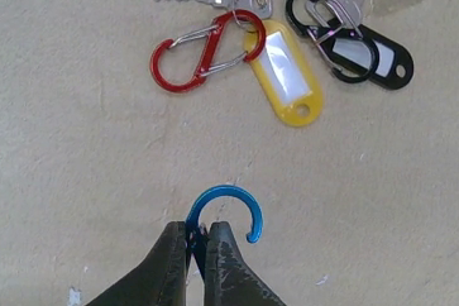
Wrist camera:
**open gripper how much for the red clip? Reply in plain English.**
Somewhere near 1.9 cm.

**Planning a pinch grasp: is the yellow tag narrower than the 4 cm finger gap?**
yes

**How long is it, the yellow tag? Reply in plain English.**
It's 4.1 cm long.

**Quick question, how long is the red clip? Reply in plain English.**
I'd put the red clip at 5.1 cm.

